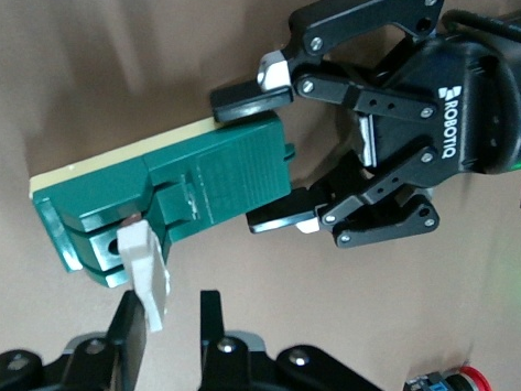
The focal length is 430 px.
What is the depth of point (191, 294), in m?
0.266
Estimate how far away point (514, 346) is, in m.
0.443
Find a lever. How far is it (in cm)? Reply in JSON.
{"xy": [145, 274], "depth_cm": 15.2}
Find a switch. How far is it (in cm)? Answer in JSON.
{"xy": [180, 186], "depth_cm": 19.4}
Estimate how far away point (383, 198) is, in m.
0.237
